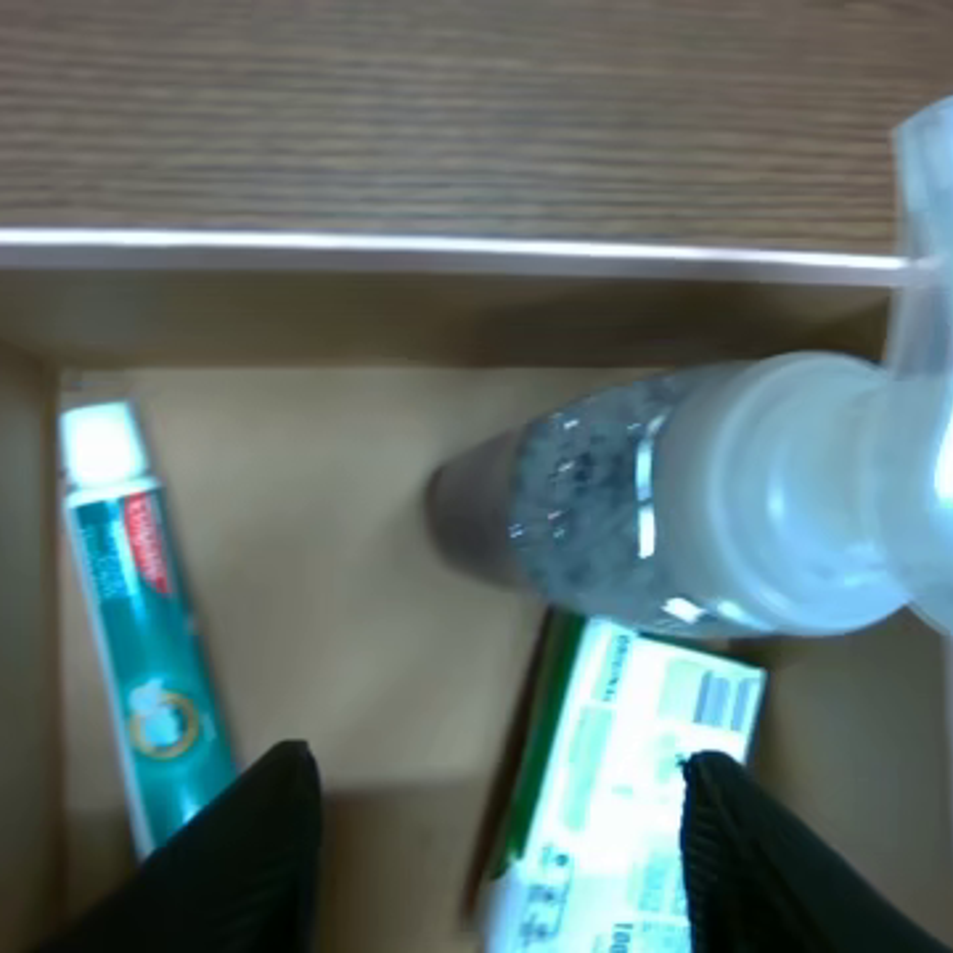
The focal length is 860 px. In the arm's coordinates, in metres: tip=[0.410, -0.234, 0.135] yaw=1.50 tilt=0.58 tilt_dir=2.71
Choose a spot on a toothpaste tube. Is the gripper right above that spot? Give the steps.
Toothpaste tube: at (173, 745)
Spot straight below the gripper: (387, 644)
Error right in the image ≈ -0.052 m
Error up in the image ≈ -0.021 m
Image right, in the arm's axes = (cos(yaw), sin(yaw)) = (cos(1.50), sin(1.50)) = (0.071, 0.997)
Image up, in the arm's axes = (-sin(yaw), cos(yaw)) = (-0.997, 0.071)
Move = error right × image right + error up × image up = -0.052 × (0.071, 0.997) + (-0.021) × (-0.997, 0.071) = (0.017, -0.053) m
Target = tip + move = (0.410, -0.234) + (0.017, -0.053) = (0.427, -0.287) m
Length of the move = √(0.017² + (-0.053)²) = 0.056 m
Lined up (within 0.02 m)? 0.056 ≥ 0.02, so no
